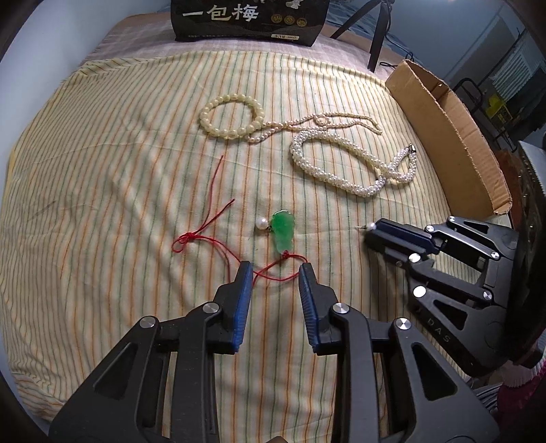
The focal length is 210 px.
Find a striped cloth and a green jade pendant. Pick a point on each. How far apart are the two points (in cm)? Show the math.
Striped cloth: at (111, 168), depth: about 13.1 cm
Green jade pendant: at (283, 222), depth: about 14.7 cm
Difference in the image plane: about 14.6 cm
Depth difference = 14.7 - 13.1 = 1.6 cm
Distance = sqrt(difference in the image plane^2 + depth difference^2) = sqrt(14.6^2 + 1.6^2) = 14.7 cm
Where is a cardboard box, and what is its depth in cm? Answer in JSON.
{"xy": [419, 103], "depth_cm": 20.2}
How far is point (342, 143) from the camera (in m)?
0.185
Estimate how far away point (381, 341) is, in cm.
6.0
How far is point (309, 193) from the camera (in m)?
0.162
